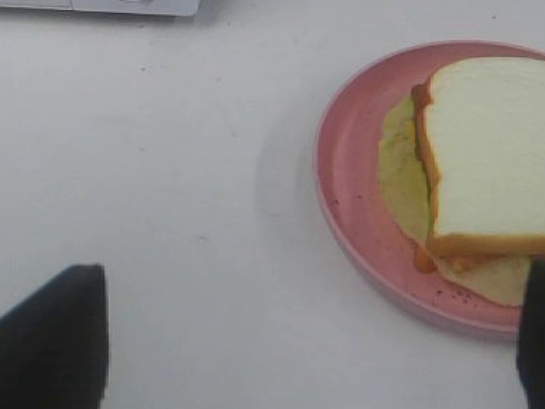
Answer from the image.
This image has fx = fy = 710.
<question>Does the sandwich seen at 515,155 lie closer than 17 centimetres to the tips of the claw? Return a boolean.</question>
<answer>false</answer>
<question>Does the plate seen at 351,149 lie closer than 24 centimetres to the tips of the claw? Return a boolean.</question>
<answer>false</answer>
